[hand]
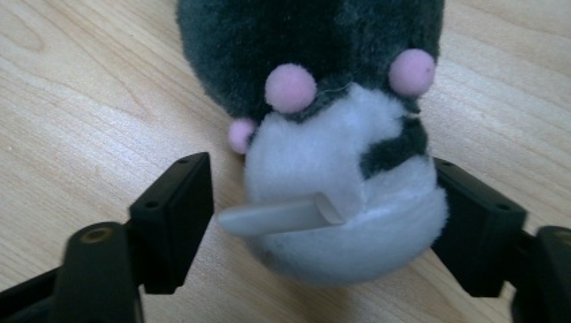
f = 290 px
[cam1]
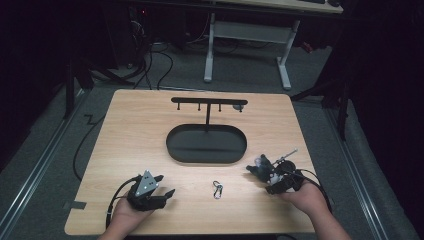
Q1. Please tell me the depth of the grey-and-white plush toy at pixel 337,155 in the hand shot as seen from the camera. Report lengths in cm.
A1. 5.4 cm

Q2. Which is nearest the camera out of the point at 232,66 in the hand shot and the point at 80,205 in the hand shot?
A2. the point at 232,66 in the hand shot

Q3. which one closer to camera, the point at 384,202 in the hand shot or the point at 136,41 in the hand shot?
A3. the point at 384,202 in the hand shot

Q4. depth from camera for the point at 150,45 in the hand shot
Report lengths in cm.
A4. 10.9 cm

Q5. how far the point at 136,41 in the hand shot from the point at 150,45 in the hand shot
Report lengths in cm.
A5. 0.5 cm

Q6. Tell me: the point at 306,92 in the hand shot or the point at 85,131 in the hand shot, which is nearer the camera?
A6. the point at 306,92 in the hand shot

